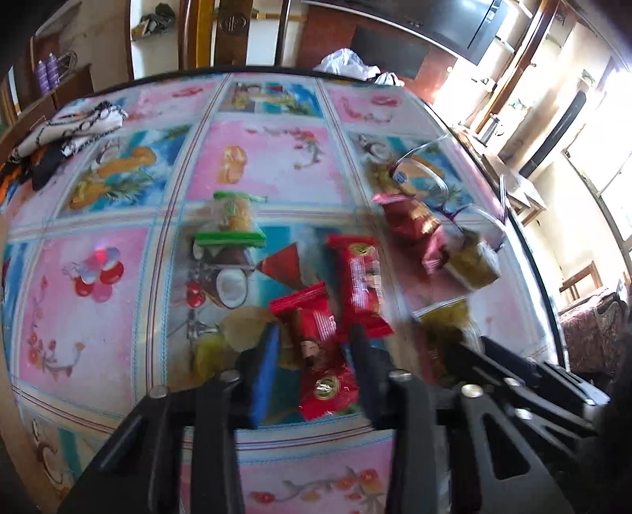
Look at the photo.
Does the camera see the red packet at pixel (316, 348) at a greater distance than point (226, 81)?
Nope.
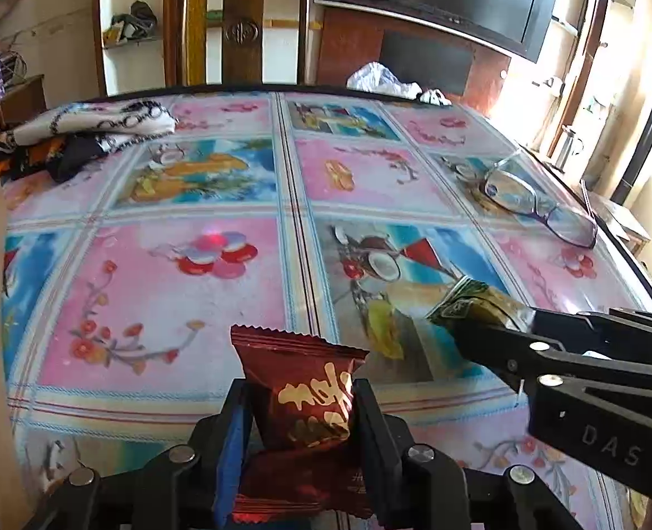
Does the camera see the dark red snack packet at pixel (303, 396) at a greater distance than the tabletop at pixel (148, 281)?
Nope.
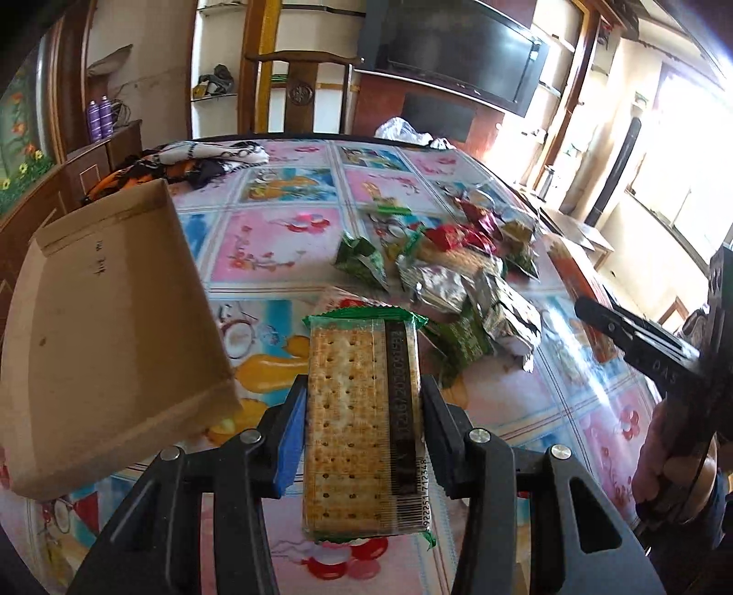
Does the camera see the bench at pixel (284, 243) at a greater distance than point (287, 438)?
Yep.
